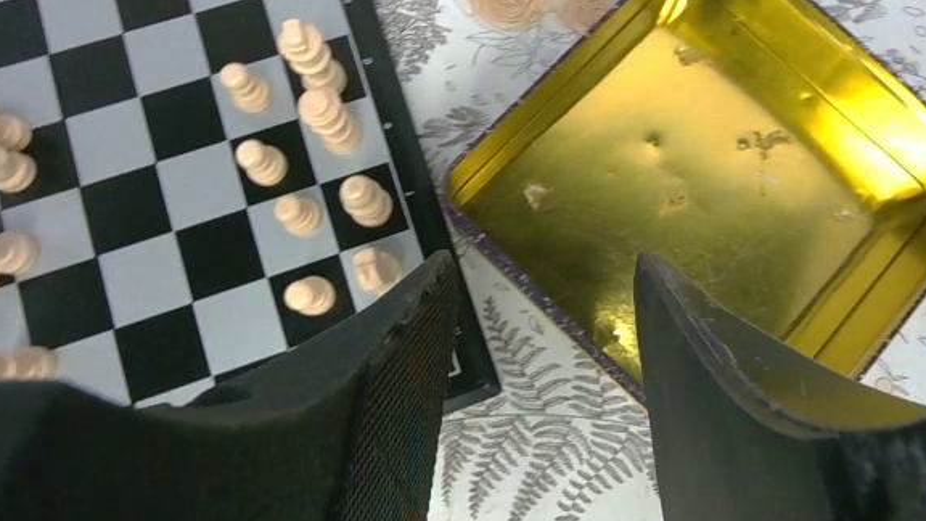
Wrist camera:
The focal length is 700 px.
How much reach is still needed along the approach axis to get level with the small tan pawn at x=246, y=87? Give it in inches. The small tan pawn at x=246, y=87: 5.2 inches.
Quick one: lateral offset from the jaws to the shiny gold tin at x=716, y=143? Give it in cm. Probably 8.0 centimeters to the right.
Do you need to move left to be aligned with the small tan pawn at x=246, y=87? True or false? true
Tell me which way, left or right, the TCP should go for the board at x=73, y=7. Confirmed: left.
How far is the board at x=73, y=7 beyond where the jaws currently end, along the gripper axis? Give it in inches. That'd be 7.0 inches.
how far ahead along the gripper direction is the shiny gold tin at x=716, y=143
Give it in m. 0.145 meters or so.
